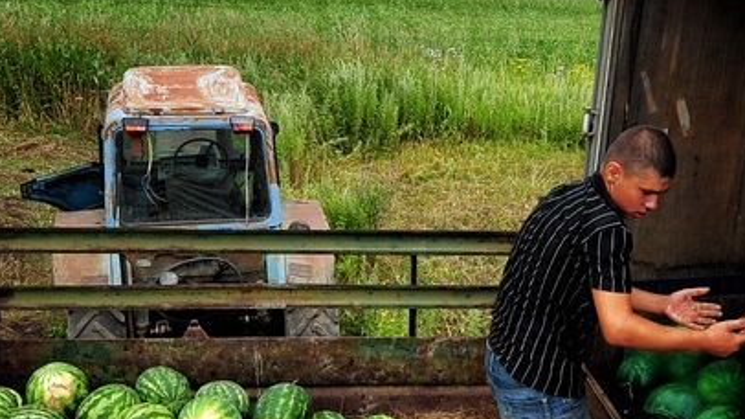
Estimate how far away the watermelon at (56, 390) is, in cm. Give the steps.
Edges: (25, 387), (88, 387)
Real size ~ 31.9 cm
Size in the image = 88 - 25 = 63 px
Focal length ~ 920 px
Depth = focal length * real size / size in the image = 920 * 31.9 / 63 = 465.8 cm
